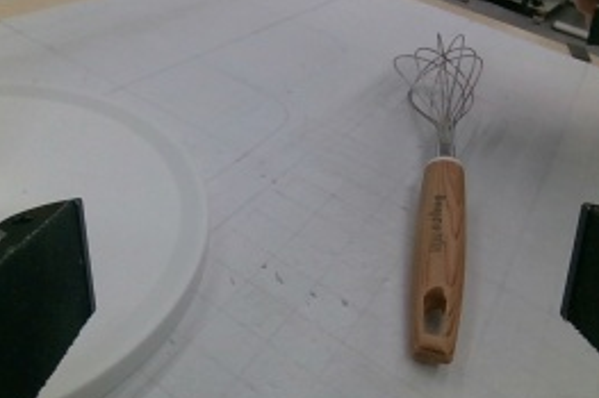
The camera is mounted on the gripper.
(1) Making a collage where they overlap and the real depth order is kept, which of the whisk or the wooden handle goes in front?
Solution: the wooden handle
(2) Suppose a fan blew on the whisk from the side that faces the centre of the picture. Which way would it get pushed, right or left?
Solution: right
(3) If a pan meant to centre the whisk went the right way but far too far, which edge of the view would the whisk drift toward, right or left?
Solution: left
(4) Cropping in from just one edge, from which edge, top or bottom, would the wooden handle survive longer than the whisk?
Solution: top
